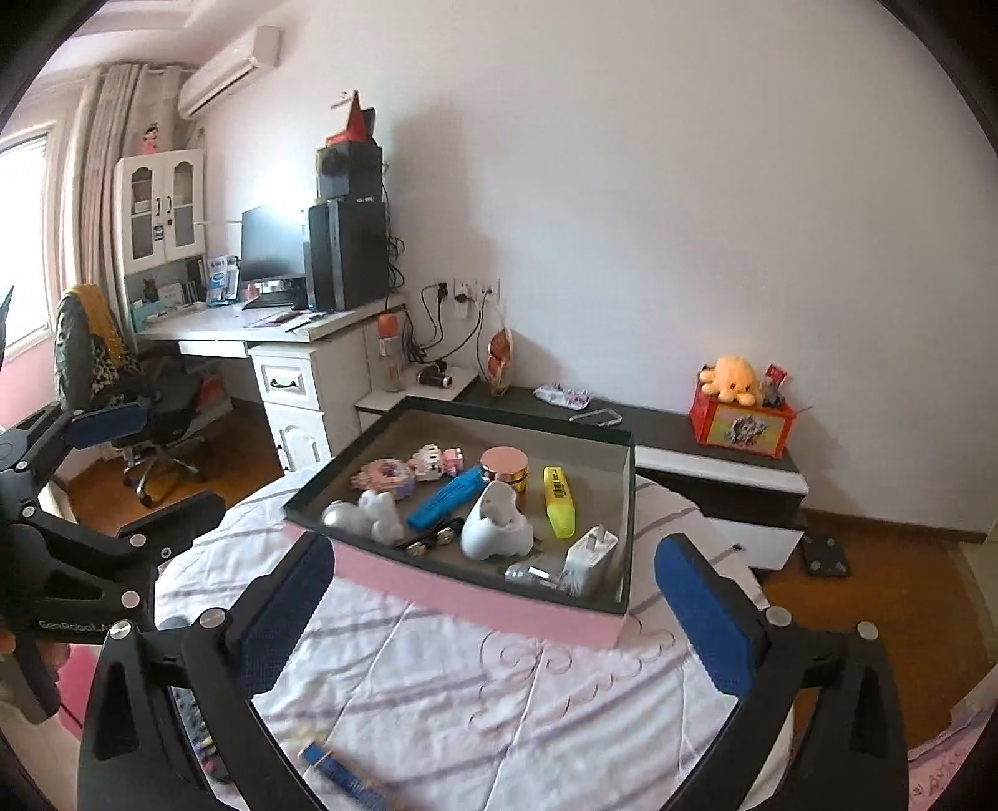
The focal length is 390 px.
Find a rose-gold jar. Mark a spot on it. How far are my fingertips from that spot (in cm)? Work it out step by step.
Where the fingertips would meet: pixel (494, 533), depth ≈ 12.9 cm
Rose-gold jar: pixel (504, 463), depth ≈ 35.0 cm
Ahead = object depth − fingertip depth = 35.0 − 12.9 = 22.1 cm
Right of the fingertips ≈ 1.1 cm
Down from the fingertips ≈ -0.4 cm
Straight-line distance = √(ahead² + right² + down²) = √(22.1² + 1.1² + (-0.4)²) = 22.1 cm
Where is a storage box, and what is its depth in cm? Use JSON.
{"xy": [452, 584], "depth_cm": 24.7}
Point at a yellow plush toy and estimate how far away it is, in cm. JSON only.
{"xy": [733, 378], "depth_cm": 96.7}
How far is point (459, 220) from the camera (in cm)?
119.8
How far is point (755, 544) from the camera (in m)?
0.959
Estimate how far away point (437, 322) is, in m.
1.389
